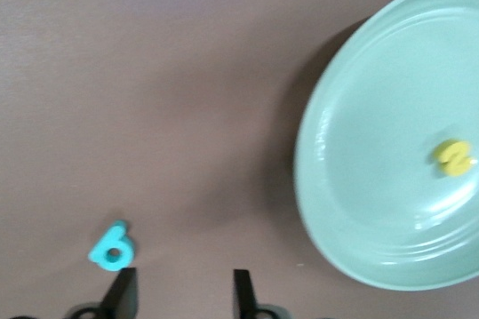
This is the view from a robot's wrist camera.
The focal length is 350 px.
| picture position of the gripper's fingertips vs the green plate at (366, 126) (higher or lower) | Lower. |
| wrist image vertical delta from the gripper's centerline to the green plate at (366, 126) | Up: 76 mm. |
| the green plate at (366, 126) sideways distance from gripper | Right: 112 mm. |
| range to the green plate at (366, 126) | 218 mm. |
